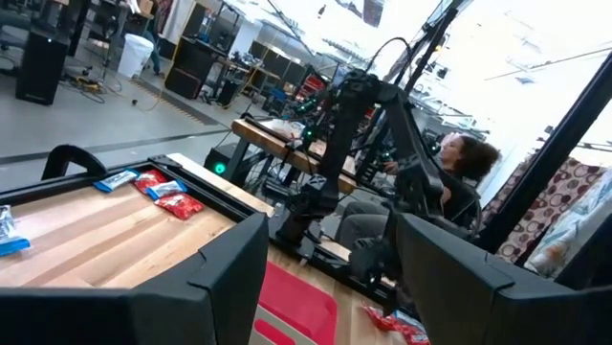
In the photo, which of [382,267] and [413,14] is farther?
[413,14]

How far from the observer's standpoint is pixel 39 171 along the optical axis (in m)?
1.894

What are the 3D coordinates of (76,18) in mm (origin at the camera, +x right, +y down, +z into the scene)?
(-2557, -1720, 3378)

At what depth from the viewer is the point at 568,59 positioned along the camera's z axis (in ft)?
11.281

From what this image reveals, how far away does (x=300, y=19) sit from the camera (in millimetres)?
4816

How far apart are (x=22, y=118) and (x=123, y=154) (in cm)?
72.7

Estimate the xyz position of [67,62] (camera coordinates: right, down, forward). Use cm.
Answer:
(-288.5, -134.4, 367.4)

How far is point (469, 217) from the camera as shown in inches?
78.09

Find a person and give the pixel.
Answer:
(459,172)

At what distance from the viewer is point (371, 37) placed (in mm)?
4593

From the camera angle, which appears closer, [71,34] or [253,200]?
[253,200]

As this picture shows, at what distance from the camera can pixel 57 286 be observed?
36.5 cm

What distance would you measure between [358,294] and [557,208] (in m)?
3.105

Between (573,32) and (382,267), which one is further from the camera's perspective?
(573,32)

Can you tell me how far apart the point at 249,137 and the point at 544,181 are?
4.661ft

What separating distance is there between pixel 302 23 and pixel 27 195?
196.69 inches

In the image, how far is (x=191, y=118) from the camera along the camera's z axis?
4.464m

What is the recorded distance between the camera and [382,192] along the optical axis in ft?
6.070
